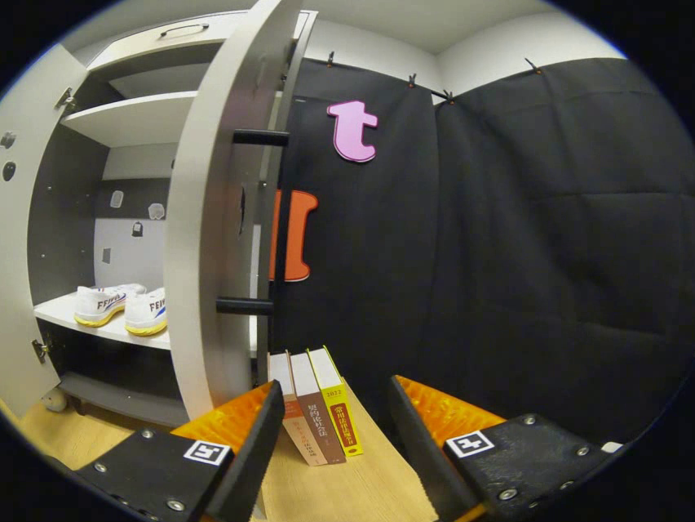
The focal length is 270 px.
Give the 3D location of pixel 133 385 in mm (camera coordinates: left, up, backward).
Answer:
(460, -313, -354)

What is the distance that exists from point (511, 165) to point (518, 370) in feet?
2.35

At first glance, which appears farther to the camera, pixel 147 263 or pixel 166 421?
pixel 147 263

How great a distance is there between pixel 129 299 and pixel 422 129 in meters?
1.07

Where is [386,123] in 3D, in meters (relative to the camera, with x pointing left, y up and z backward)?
(-0.155, 0.581, -0.842)

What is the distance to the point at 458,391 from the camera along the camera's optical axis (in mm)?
748

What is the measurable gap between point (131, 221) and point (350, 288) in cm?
67.5

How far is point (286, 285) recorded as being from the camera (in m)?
0.77

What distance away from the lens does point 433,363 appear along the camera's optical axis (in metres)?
0.87

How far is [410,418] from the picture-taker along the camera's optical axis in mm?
92

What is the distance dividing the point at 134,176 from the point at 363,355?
936 millimetres

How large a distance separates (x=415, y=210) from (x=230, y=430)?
2.893 ft

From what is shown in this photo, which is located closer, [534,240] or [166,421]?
[166,421]

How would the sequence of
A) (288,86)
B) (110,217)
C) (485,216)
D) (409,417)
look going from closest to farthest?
1. (409,417)
2. (288,86)
3. (110,217)
4. (485,216)

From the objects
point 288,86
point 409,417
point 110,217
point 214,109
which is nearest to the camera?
point 214,109

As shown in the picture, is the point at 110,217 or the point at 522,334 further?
the point at 522,334

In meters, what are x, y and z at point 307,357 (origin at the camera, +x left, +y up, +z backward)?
(0.084, -0.236, -0.520)

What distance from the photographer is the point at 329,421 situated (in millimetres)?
408

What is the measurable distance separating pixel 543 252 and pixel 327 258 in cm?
65.8

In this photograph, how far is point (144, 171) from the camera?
1.500ft

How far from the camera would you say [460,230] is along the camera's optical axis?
86.3cm

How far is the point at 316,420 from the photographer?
15.76 inches

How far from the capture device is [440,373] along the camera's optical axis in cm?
83.1
